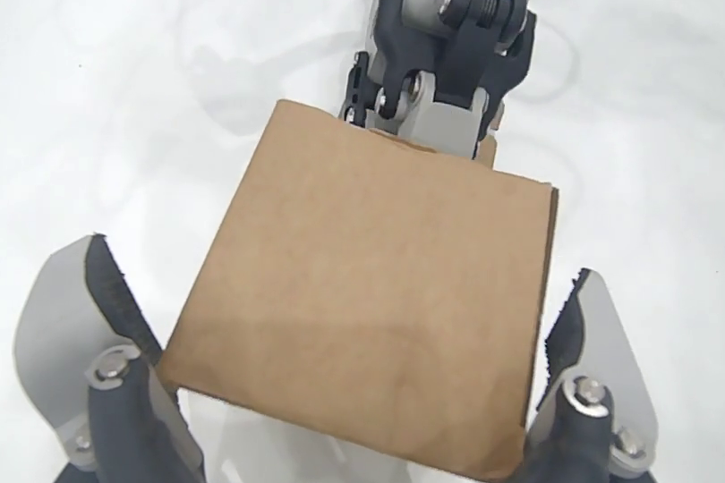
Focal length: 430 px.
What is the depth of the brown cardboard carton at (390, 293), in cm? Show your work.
Actual span ≈ 8.4 cm
Endpoints: (216, 237), (537, 341)
Apparent span = sqrt((537 - 216)^2 + (341 - 237)^2) = 337 px
Distance = focal length * actual span / apparent span = 430 * 8.4 / 337 = 10.7 cm
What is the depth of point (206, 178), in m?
0.20
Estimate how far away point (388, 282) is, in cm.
10.8
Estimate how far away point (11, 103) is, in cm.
20.9
